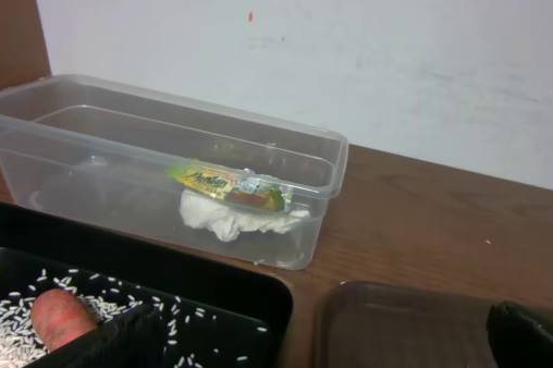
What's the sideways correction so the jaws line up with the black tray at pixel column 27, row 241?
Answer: left 239 millimetres
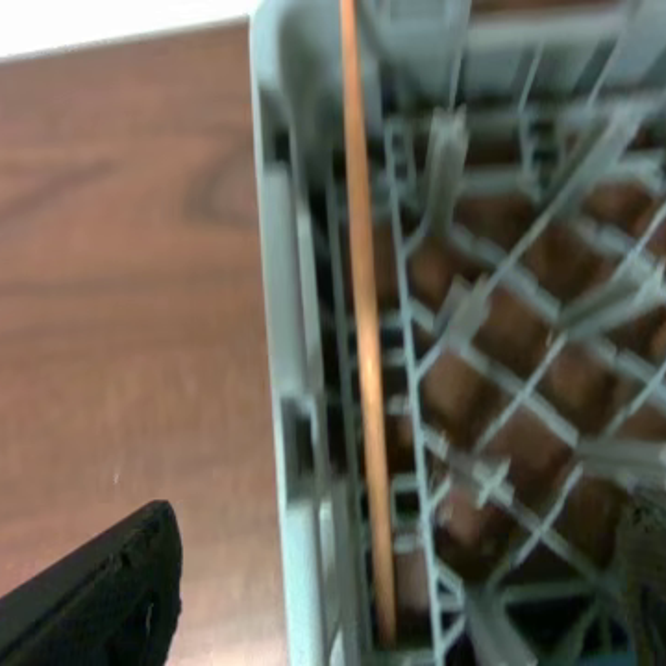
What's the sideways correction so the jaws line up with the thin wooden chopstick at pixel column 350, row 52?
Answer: left 12 millimetres
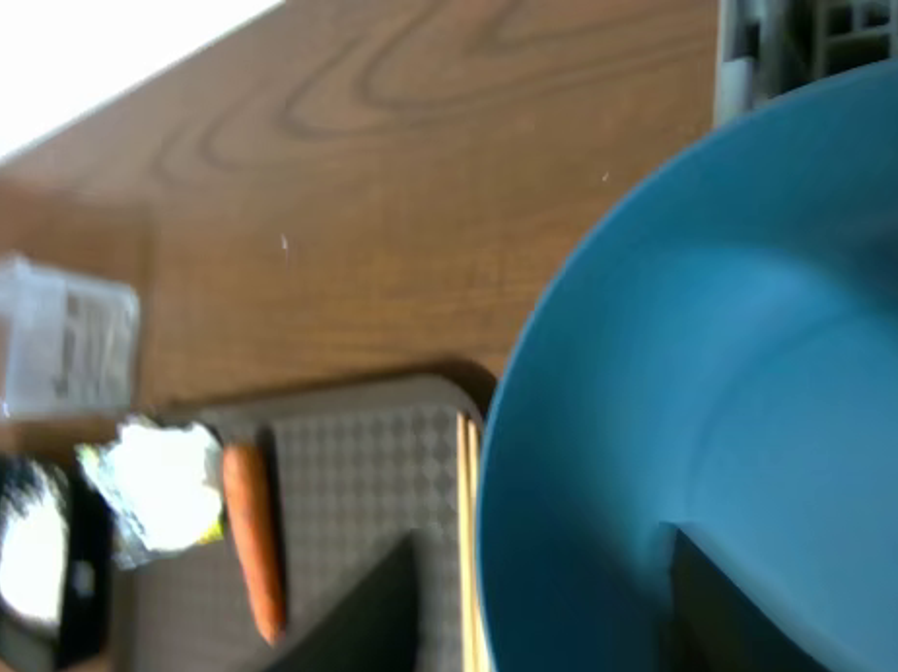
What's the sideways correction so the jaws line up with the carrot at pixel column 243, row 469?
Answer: left 197 millimetres
